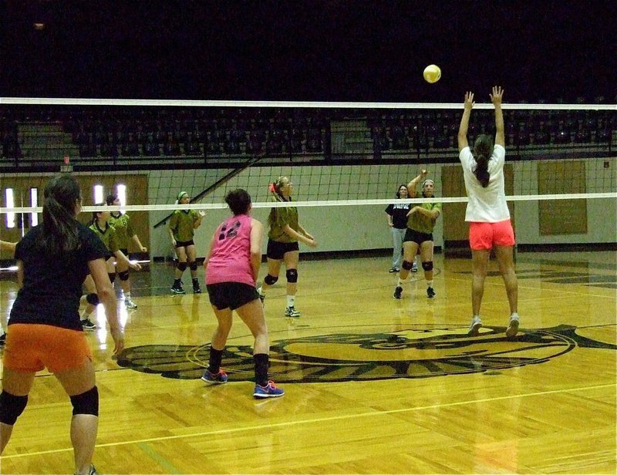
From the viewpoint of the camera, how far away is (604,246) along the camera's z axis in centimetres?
2344

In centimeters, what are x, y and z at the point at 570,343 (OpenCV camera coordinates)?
(246, 99, 789)

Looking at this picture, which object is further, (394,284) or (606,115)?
(606,115)

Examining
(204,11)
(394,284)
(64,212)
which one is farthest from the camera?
(204,11)

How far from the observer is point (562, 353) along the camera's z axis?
24.2 feet

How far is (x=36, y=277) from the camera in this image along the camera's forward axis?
3.86 metres

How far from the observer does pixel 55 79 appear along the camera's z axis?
22.5 m

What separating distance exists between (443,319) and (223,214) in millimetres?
13126

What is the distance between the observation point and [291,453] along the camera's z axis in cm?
457

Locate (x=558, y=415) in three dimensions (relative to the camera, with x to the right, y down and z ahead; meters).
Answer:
(1.56, 1.11, 5.25)

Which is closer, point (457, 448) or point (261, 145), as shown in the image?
point (457, 448)

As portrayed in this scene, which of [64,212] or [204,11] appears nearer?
[64,212]

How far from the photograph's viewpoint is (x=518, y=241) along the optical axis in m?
24.1

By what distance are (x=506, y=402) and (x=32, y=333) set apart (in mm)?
3216

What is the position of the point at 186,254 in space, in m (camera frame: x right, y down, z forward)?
(-2.03, 0.29, 13.98)

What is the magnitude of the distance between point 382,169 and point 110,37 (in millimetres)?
7938

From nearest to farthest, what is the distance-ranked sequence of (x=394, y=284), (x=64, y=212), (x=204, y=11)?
1. (x=64, y=212)
2. (x=394, y=284)
3. (x=204, y=11)

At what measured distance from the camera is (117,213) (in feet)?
42.6

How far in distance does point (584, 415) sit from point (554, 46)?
1971 centimetres

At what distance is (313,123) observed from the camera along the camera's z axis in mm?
23047

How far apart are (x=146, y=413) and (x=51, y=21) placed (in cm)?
1684

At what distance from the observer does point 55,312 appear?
3.80m

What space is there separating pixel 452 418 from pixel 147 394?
2.30 meters
